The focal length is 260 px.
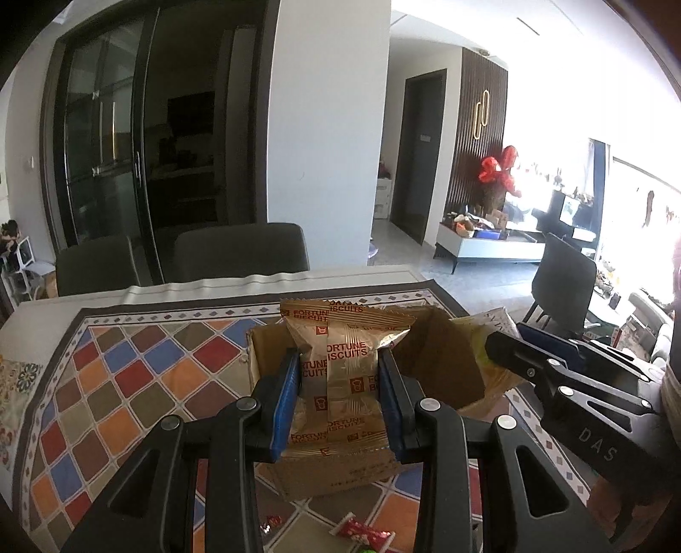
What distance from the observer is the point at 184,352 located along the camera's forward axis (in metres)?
0.406

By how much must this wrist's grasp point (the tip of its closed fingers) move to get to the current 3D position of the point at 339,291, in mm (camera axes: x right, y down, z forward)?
(6, -31, 487)

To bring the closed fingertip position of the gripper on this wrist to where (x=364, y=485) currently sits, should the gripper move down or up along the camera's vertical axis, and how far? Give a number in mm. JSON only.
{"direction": "down", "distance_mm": 201}

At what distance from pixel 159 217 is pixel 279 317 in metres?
3.215

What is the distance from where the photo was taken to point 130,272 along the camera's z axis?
2.049 feet

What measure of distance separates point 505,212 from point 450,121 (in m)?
1.198

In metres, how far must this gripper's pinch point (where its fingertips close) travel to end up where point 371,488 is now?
0.237

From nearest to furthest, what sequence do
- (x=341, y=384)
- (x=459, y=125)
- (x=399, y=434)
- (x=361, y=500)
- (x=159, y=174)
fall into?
(x=399, y=434) < (x=341, y=384) < (x=361, y=500) < (x=459, y=125) < (x=159, y=174)

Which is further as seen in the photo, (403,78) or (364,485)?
(403,78)

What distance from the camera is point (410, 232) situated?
10.640ft

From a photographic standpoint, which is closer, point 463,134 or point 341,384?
point 341,384

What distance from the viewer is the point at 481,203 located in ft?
7.921

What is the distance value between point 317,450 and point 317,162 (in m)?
1.340

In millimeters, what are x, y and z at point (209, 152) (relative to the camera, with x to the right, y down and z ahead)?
(-1575, -1695, 2630)

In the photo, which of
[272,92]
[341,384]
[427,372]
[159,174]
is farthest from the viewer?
[159,174]

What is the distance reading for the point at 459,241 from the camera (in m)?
2.186

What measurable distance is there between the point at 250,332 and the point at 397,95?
3.821 metres

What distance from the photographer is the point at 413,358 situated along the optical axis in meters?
0.360

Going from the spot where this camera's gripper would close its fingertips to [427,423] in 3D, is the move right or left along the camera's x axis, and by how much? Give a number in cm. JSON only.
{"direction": "right", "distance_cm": 2.9}

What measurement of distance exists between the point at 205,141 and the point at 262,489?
11.364 ft

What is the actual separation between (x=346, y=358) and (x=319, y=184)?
1.327m

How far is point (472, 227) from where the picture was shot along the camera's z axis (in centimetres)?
212.4

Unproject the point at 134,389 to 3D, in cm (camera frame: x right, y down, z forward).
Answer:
(-33.8, 16.6, 31.5)

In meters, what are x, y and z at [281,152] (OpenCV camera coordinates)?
(-0.279, -0.677, 1.153)

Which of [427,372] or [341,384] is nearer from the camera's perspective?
[341,384]

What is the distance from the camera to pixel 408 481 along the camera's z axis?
252 millimetres

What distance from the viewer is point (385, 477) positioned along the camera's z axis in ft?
0.806
